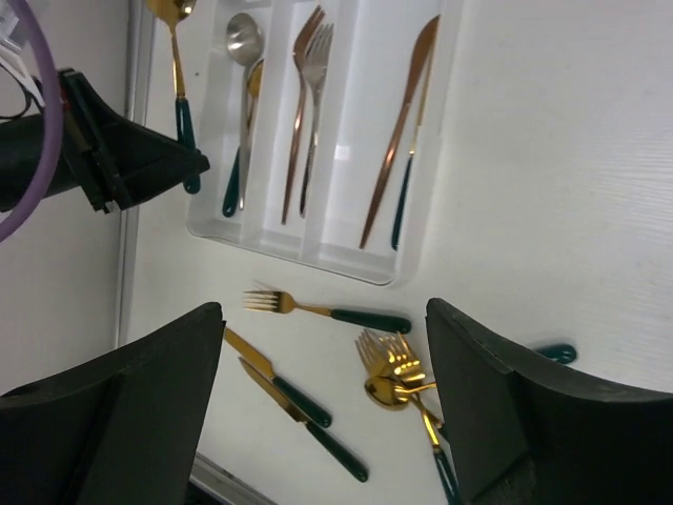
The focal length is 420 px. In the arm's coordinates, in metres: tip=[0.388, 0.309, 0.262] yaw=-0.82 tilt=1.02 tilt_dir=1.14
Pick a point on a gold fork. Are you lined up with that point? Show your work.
Gold fork: pixel (279, 302)
Spot straight below the gripper: (481, 285)
Error right in the picture ≈ -0.214 m
Error up in the picture ≈ -0.020 m
Picture right, in the arm's axes = (cos(yaw), sin(yaw)) = (cos(-0.82), sin(-0.82)) = (0.682, -0.731)
Picture up, in the arm's axes = (-sin(yaw), cos(yaw)) = (0.731, 0.682)
Move = error right * picture right + error up * picture up = -0.214 * (0.682, -0.731) + (-0.020) * (0.731, 0.682) = (-0.161, 0.143) m
Target = tip + move = (0.388, 0.309) + (-0.161, 0.143) = (0.227, 0.452) m
Length of the move = sqrt((-0.161)^2 + 0.143^2) = 0.215 m
Lined up (within 0.02 m)? 0.215 >= 0.02, so no
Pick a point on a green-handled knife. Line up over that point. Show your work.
Green-handled knife: pixel (344, 457)
Spot straight below the gripper: (481, 285)
Error right in the picture ≈ -0.137 m
Error up in the picture ≈ -0.173 m
Picture right, in the arm's axes = (cos(yaw), sin(yaw)) = (cos(-0.82), sin(-0.82)) = (0.682, -0.731)
Picture up, in the arm's axes = (-sin(yaw), cos(yaw)) = (0.731, 0.682)
Move = error right * picture right + error up * picture up = -0.137 * (0.682, -0.731) + (-0.173) * (0.731, 0.682) = (-0.220, -0.018) m
Target = tip + move = (0.388, 0.309) + (-0.220, -0.018) = (0.168, 0.291) m
Length of the move = sqrt((-0.220)^2 + (-0.018)^2) = 0.221 m
Lined up before moving (within 0.02 m)? 0.221 >= 0.02, so no
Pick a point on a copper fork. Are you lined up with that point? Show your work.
Copper fork: pixel (311, 25)
Spot straight below the gripper: (481, 285)
Error right in the picture ≈ -0.148 m
Error up in the picture ≈ 0.255 m
Picture right, in the arm's axes = (cos(yaw), sin(yaw)) = (cos(-0.82), sin(-0.82)) = (0.682, -0.731)
Picture up, in the arm's axes = (-sin(yaw), cos(yaw)) = (0.731, 0.682)
Move = error right * picture right + error up * picture up = -0.148 * (0.682, -0.731) + 0.255 * (0.731, 0.682) = (0.085, 0.282) m
Target = tip + move = (0.388, 0.309) + (0.085, 0.282) = (0.473, 0.591) m
Length of the move = sqrt(0.085^2 + 0.282^2) = 0.295 m
Lined up (within 0.02 m)? 0.295 >= 0.02, so no
